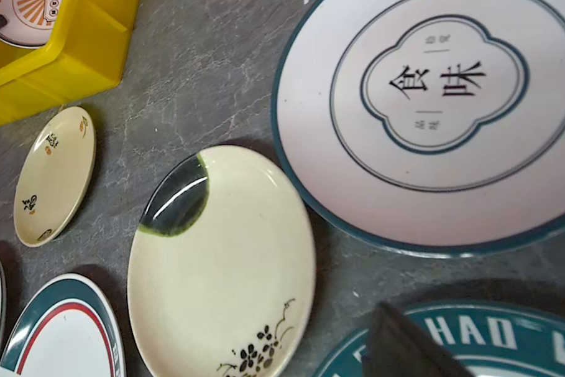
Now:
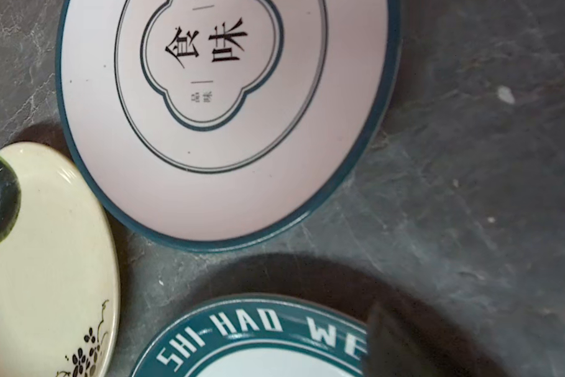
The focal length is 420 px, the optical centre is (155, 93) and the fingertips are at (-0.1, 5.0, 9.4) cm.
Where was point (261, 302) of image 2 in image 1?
[495, 311]
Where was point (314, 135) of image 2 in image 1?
[563, 167]
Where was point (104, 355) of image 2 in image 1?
[284, 350]
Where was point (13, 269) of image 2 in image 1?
[189, 261]
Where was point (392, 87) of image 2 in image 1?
out of view
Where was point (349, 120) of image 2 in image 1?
out of view
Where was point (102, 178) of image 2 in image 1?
[309, 182]
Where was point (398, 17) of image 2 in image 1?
out of view
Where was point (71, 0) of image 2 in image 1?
[296, 38]
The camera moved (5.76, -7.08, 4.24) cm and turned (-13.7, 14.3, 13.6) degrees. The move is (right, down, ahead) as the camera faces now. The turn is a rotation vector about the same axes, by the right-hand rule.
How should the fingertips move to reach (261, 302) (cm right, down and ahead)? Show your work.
Match in image 1: (495, 311)
Lens distortion: small
Corrected for the turn = (495, 311) rotated by (13.7, -14.3, -13.6) degrees = (355, 119)
Disparity in y = 119 - 302 = -183 px
Pixels from centre = 119 - 93 = 26 px
Depth = (focal length * move down - pixels from centre * move ahead) / disparity = (420 * (-7.08) - 26 * 4.24) / (-183) = (-2973.6 - 110.24) / (-183) = -3083.84 / (-183) = 16.9 cm
Right of the camera ≈ 4.3 cm
Down from the camera ≈ 7.8 cm
Offset = (right, down, depth) - fingertips = (4.3, 7.8, 16.9) - (-0.1, 5.0, 9.4) = (4.4, 2.8, 7.5) cm
Would closing now pinch that exact spot? no
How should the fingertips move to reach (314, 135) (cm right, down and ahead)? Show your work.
Match in image 1: (563, 167)
Lens distortion: small
Corrected for the turn = (563, 167) rotated by (13.7, -14.3, -13.6) degrees = (394, -9)
Disparity in y = -9 - 135 = -144 px
Pixels from centre = -9 - 93 = -102 px
Depth = (focal length * move down - pixels from centre * move ahead) / disparity = (420 * (-7.08) - (-102) * 4.24) / (-144) = (-2973.6 - (-432.48)) / (-144) = -2541.12 / (-144) = 17.6 cm
Right of the camera = (x - centre x) * depth / focal length = (314 - 155) * 17.6 / 420 = 6.7 cm
Down from the camera = (y - centre y) * depth / focal length = (135 - 93) * 17.6 / 420 = 1.8 cm
Offset = (right, down, depth) - fingertips = (6.7, 1.8, 17.6) - (-0.1, 5.0, 9.4) = (6.8, -3.2, 8.2) cm
Would closing now pinch that exact spot? no
